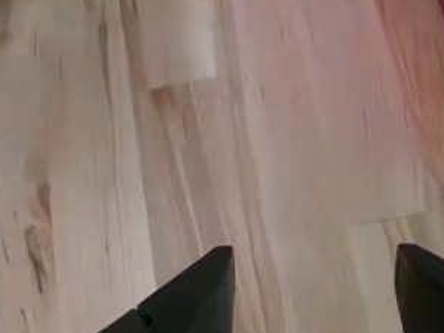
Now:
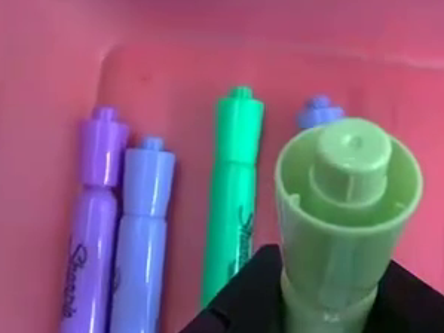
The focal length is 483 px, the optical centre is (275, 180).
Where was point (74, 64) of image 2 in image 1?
out of view
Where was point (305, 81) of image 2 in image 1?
out of view
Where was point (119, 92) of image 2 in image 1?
out of view
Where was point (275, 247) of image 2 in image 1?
on the gripper
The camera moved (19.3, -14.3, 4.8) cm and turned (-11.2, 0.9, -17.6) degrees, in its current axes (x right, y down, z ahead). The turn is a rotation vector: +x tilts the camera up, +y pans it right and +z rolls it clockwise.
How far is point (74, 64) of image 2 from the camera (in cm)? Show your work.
Same point in image 1: out of view, so can't triangulate
Depth ≈ 17.6 cm
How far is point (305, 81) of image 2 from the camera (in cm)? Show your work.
Same point in image 1: out of view, so can't triangulate
Depth ≈ 19.3 cm
